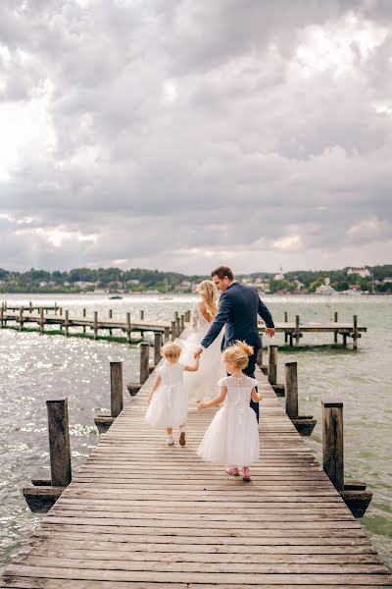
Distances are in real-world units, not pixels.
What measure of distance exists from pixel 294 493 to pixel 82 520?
6.70 feet

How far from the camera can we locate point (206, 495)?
4660mm

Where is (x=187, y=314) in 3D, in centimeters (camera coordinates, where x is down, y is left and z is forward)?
(138, 57, 3288)

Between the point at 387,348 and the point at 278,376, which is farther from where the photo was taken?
the point at 387,348

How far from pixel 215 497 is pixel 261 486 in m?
0.57

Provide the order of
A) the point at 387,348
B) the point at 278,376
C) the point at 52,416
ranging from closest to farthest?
1. the point at 52,416
2. the point at 278,376
3. the point at 387,348

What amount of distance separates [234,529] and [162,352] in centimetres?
269

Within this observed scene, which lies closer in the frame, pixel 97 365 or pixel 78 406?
pixel 78 406

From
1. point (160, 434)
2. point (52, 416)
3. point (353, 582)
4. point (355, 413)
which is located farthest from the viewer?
point (355, 413)

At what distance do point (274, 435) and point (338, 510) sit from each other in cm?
250

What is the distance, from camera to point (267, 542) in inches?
148

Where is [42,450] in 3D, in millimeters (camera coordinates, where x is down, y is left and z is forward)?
(3497, 3453, 10789)

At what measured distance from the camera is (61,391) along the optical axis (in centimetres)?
1773

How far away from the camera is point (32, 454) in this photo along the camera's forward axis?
10.5m

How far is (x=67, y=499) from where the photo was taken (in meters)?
4.62

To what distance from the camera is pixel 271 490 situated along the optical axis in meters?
4.81

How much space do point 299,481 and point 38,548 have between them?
268 cm

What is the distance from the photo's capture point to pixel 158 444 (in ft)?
21.2

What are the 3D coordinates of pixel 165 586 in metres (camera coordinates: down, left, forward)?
(1.94, 0.21, 3.19)

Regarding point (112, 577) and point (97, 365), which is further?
point (97, 365)

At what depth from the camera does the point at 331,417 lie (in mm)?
5418

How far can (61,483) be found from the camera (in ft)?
18.1

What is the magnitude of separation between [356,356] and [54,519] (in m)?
25.1
